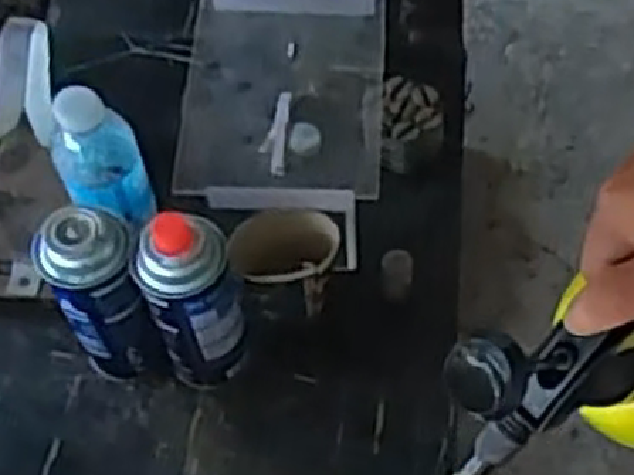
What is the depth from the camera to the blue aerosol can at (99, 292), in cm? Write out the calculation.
Opposite edges: (67, 203), (117, 381)
Physical size across the line of sight ≈ 13.9 cm
Size in the image = √((117 − 67)² + (381 − 203)²) = 185 px
Focal length ≈ 1100 px
Distance = focal length × physical size ÷ size in the image = 1100 × 13.9 ÷ 185 = 82.6 cm
